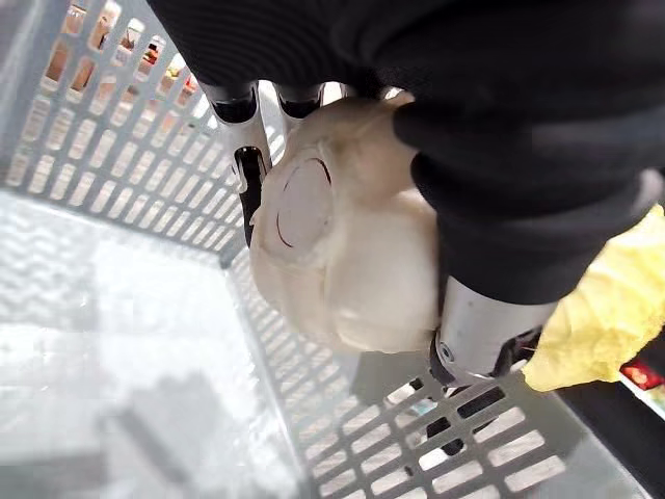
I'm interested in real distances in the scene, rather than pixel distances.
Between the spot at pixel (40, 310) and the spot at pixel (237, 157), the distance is 0.186 m.
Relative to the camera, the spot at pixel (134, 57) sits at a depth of 0.200 m.
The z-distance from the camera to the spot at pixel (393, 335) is 0.087 m.
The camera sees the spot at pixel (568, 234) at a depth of 0.055 m.
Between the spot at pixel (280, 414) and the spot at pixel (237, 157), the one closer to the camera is the spot at pixel (237, 157).
